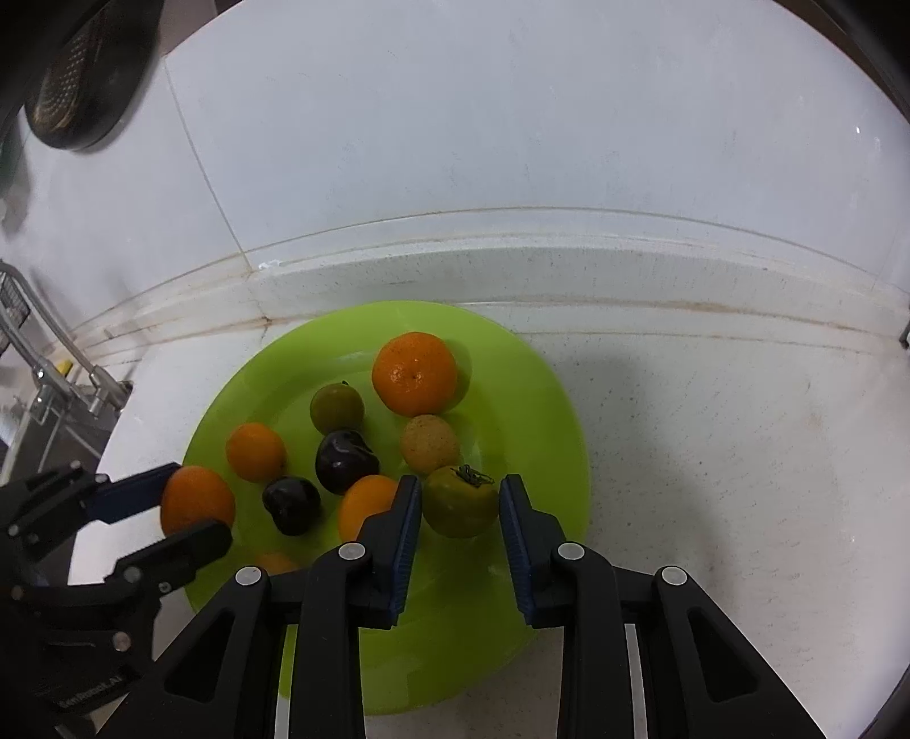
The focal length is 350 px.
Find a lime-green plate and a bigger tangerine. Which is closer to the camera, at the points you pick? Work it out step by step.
Lime-green plate: at (462, 627), depth ≈ 10.5 cm
Bigger tangerine: at (415, 373), depth ≈ 15.1 cm
Compare the depths: 10.5 < 15.1
Closer to the camera: lime-green plate
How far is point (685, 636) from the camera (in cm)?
4.6
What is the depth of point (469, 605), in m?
0.112
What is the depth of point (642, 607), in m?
0.062
